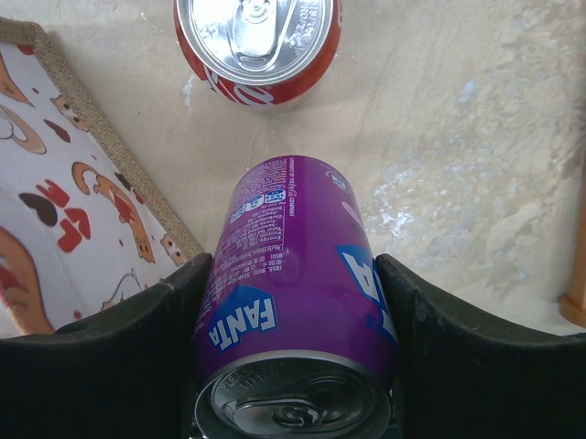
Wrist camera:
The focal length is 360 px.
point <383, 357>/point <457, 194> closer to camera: Point <383, 357>.
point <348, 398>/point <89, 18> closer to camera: Point <348, 398>.
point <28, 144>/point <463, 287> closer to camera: Point <28, 144>.
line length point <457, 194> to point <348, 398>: 21.1cm.
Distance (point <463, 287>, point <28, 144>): 29.4cm.
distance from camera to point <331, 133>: 24.8cm.
